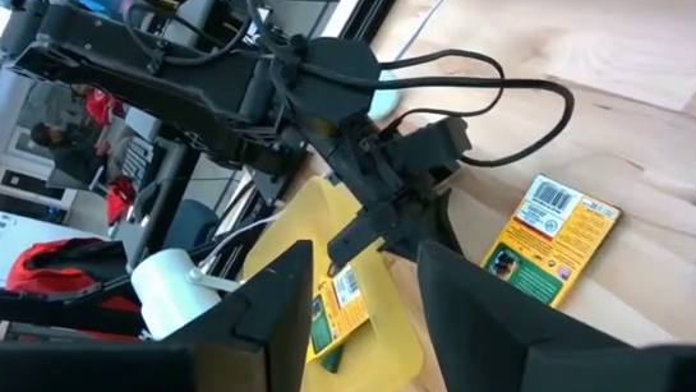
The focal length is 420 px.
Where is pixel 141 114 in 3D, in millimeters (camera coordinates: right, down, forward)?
(-609, -241, 1180)

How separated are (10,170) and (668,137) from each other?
506.9cm

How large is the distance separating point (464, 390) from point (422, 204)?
0.265 m

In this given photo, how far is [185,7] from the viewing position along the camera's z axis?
48.61 inches

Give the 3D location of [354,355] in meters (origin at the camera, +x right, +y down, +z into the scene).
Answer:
(0.007, 0.175, 0.460)

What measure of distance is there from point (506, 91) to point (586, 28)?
0.084 m

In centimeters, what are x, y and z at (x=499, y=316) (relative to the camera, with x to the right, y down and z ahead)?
(2.4, 1.9, 6.8)

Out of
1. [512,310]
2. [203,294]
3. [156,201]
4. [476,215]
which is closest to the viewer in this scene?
[512,310]

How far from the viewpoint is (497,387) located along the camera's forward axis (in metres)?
0.068

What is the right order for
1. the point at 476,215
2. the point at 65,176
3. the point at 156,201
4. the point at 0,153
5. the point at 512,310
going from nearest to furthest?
the point at 512,310 < the point at 476,215 < the point at 156,201 < the point at 65,176 < the point at 0,153

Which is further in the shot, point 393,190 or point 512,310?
point 393,190

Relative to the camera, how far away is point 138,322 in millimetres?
693

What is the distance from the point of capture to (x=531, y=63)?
0.408 m

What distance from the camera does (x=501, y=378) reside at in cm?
6.7

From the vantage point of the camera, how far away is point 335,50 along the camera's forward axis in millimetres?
300

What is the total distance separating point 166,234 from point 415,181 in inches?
36.46

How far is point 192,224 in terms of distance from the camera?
68.41 inches

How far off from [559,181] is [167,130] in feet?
3.178

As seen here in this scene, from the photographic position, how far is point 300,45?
29.8 centimetres

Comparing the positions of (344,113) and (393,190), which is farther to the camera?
(393,190)

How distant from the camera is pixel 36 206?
4046 millimetres

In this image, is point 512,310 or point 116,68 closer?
point 512,310

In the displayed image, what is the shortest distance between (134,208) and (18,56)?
79.2 cm
